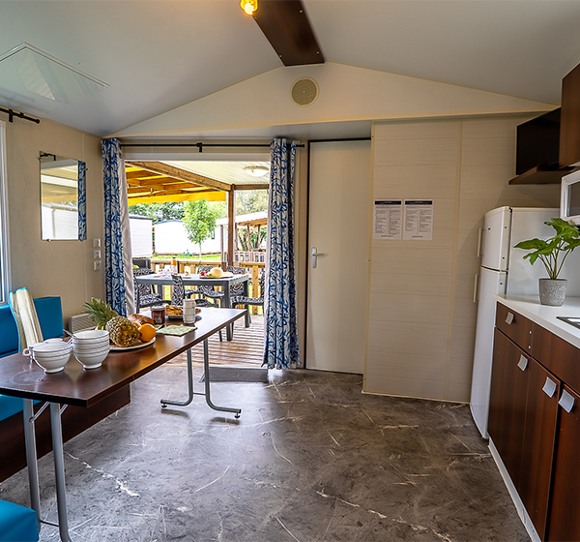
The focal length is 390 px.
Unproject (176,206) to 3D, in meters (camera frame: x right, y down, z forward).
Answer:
(-4.05, -2.29, 13.89)

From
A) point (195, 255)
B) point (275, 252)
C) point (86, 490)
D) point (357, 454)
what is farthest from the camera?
point (195, 255)

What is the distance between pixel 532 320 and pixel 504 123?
1792 mm

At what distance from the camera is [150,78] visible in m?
2.98

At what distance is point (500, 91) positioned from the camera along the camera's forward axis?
280 cm

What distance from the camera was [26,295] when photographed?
242cm

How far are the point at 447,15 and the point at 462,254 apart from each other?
1648 mm

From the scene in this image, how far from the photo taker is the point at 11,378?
1496mm

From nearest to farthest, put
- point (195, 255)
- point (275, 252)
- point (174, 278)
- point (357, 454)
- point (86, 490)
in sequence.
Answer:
point (86, 490) → point (357, 454) → point (275, 252) → point (174, 278) → point (195, 255)

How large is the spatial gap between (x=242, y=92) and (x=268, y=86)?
235 millimetres

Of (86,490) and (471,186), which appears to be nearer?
(86,490)

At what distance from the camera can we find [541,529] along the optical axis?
158cm

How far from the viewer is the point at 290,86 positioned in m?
3.19

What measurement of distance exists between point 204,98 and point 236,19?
3.34ft

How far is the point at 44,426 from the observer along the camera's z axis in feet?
7.72

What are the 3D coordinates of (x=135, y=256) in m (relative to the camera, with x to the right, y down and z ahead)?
(-3.03, -0.28, 7.65)

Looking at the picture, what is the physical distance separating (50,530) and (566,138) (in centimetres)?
318

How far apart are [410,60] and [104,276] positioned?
3.32 metres

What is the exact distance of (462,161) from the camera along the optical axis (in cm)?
302

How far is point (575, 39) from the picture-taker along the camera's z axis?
6.85 ft

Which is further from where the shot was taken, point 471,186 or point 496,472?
point 471,186

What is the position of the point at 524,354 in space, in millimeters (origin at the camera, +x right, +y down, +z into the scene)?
(1163, 415, 1933)

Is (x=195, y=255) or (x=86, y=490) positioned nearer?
(x=86, y=490)
